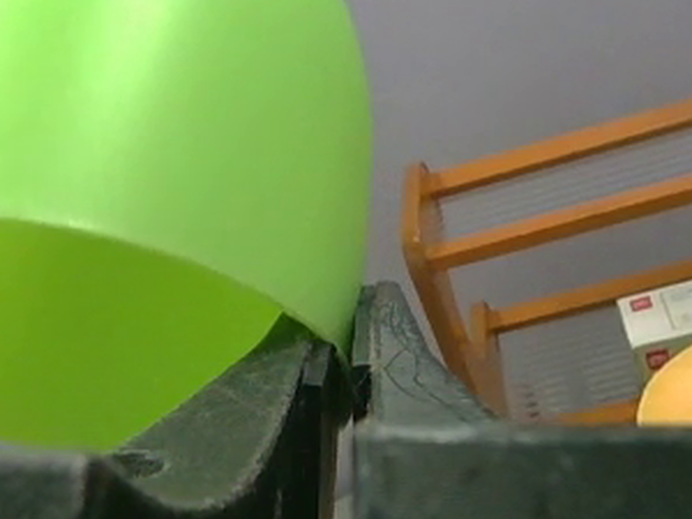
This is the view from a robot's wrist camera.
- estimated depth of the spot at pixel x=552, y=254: 75.3 cm.
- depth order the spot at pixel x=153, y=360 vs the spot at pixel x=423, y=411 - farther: The spot at pixel x=153, y=360.
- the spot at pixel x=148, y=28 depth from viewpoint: 12.8 cm.
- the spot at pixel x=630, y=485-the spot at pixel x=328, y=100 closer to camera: The spot at pixel x=630, y=485.
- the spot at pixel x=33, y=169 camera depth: 11.1 cm.
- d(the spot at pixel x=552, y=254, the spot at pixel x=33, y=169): 67.6 cm.
